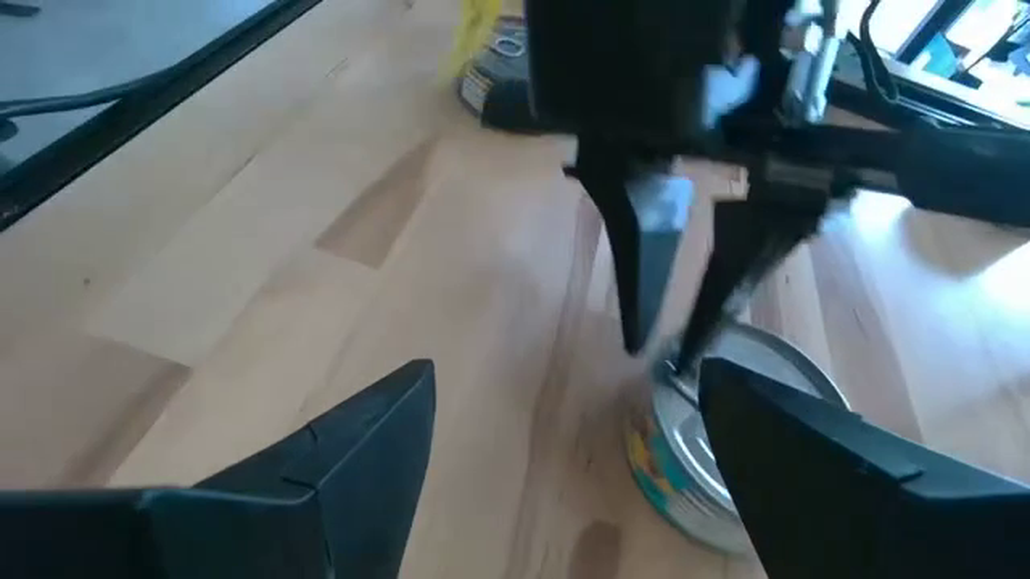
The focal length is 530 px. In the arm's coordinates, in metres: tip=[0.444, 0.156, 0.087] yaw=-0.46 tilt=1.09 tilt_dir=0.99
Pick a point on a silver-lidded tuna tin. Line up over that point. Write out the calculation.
Silver-lidded tuna tin: at (678, 475)
Spot straight below the gripper: (493, 522)
Gap right in the picture ≈ 0.064 m
Gap up in the picture ≈ 0.016 m
Picture right, in the arm's axes = (cos(yaw), sin(yaw)) = (cos(-0.46), sin(-0.46)) = (0.896, -0.444)
Picture up, in the arm's axes = (-sin(yaw), cos(yaw)) = (0.444, 0.896)
Move = gap right * picture right + gap up * picture up = 0.064 * (0.896, -0.444) + 0.016 * (0.444, 0.896) = (0.064, -0.014) m
Target = tip + move = (0.444, 0.156) + (0.064, -0.014) = (0.508, 0.142) m
Distance to move = sqrt(0.064^2 + (-0.014)^2) = 0.066 m
Lined up before moving (within 0.02 m)? 0.066 >= 0.02, so no
